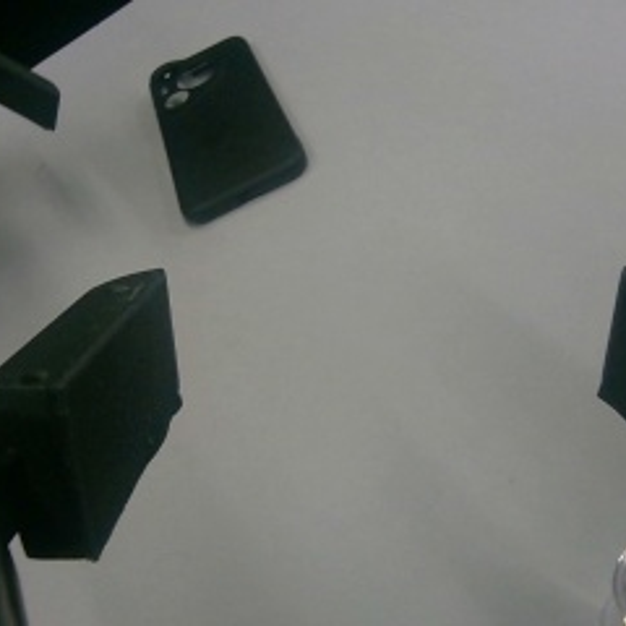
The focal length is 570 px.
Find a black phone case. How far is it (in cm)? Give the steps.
Pixel: (230, 123)
Edge pixels: (168, 152), (275, 98)
Size in the image = √((275 − 168)² + (152 − 98)²) = 120 px
True size ≈ 7.5 cm
Depth = focal length × true size / size in the image = 570 × 7.5 / 120 = 35.6 cm
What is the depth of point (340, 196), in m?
0.302
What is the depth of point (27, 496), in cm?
6.9
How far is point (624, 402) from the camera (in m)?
0.097
